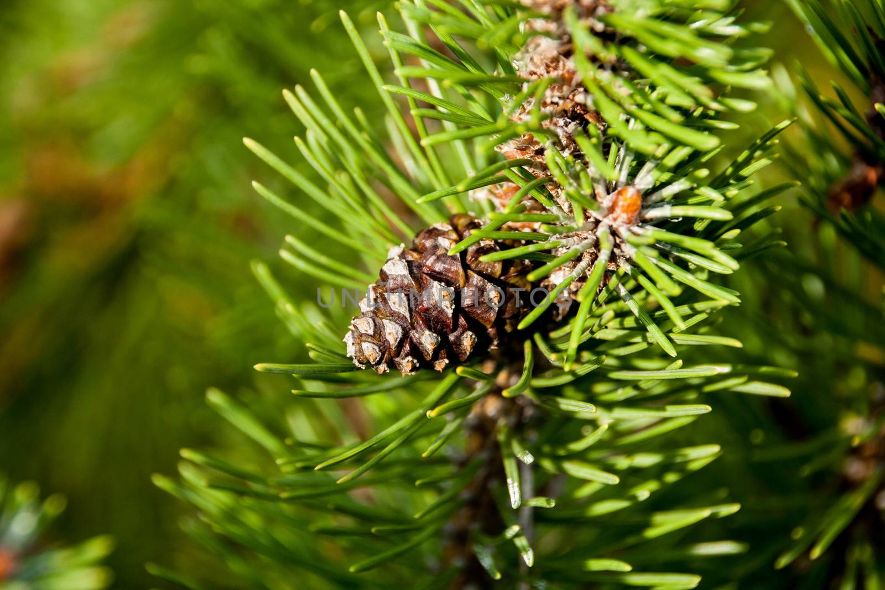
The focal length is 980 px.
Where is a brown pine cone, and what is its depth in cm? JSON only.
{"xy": [438, 302], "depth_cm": 17.8}
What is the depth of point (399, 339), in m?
0.178
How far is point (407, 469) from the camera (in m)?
0.220
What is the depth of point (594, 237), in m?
0.173
